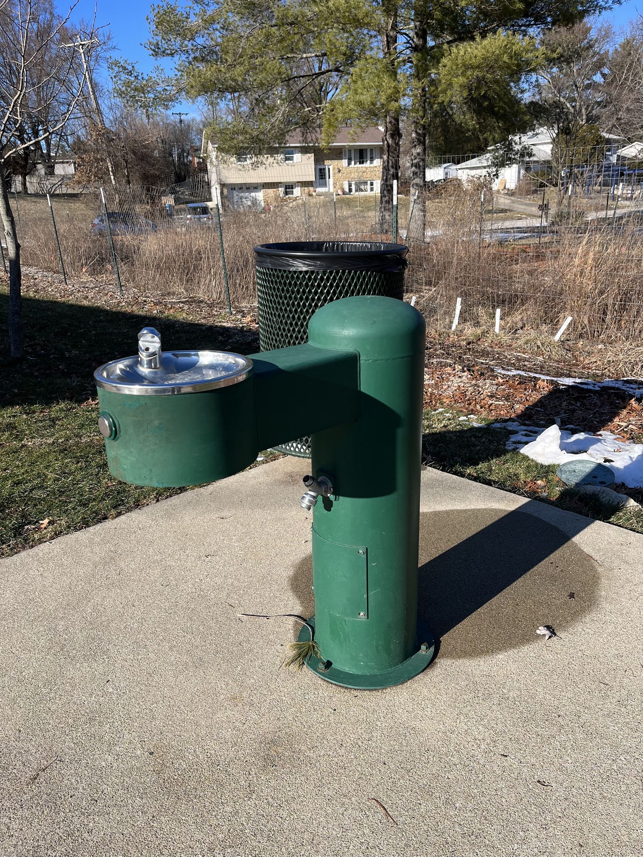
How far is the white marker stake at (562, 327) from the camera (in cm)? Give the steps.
Opposite edges: (571, 316), (554, 341)
Real size ≈ 35.2 cm
Size in pixels = sqrt((571 - 554)^2 + (341 - 316)^2) = 30 px
Focal length ≈ 630 px
Depth = focal length * real size / size in pixels = 630 * 35.2 / 30 = 739.2 cm
